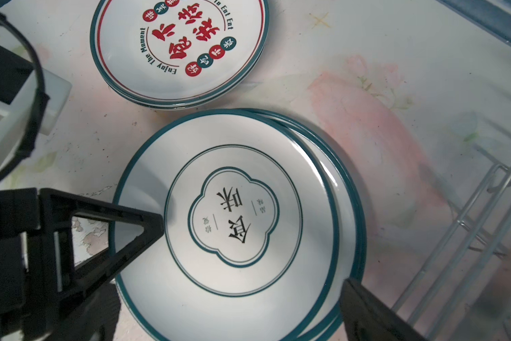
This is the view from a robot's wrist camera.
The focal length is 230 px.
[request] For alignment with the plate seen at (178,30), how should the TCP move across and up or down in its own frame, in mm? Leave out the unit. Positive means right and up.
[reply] (-53, 96)
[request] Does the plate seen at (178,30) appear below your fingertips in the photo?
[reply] no
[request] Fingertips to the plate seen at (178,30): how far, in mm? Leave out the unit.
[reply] 273
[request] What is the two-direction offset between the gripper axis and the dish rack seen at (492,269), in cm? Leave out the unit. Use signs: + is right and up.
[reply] (23.0, -7.6)
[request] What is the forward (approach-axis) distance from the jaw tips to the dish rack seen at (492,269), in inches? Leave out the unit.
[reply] 2.8
